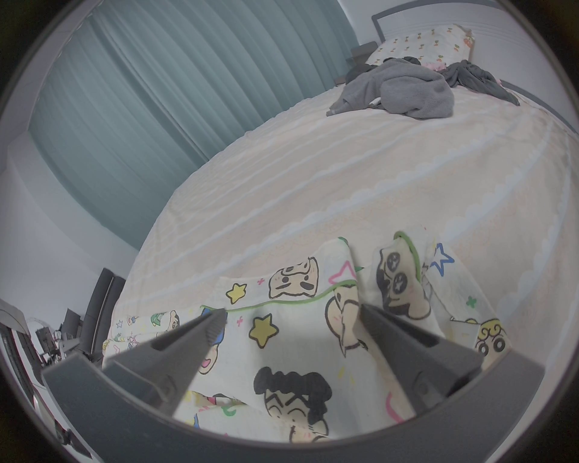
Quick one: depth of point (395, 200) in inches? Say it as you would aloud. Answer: five inches
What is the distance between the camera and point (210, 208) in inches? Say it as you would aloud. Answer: fourteen inches
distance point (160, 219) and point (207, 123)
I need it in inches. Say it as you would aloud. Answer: thirty-four inches
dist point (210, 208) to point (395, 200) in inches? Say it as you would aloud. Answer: fifteen inches
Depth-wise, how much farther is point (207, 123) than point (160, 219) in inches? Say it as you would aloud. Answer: twelve inches
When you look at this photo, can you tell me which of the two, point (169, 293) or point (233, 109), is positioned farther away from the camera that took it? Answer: point (233, 109)
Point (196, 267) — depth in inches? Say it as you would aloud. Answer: nine inches
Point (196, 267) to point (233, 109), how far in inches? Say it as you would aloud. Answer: fifty-two inches
